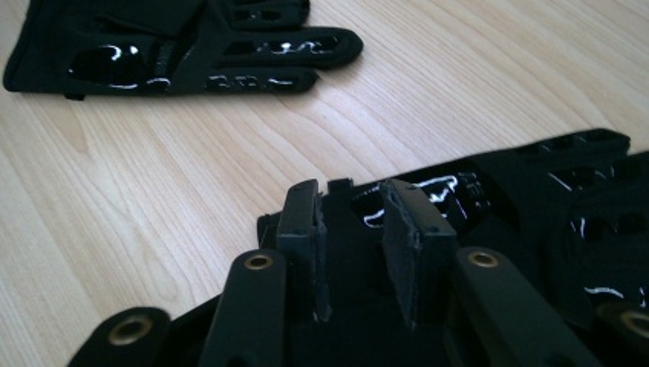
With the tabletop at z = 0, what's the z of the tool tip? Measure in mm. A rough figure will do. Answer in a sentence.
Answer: The drop is 62 mm.
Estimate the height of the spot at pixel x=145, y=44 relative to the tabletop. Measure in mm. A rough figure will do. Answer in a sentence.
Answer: Its height is 16 mm.
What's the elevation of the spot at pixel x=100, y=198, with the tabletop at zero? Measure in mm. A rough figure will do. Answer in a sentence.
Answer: It's 0 mm up.
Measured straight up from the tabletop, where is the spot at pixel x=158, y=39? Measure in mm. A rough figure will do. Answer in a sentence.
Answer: Its height is 15 mm.
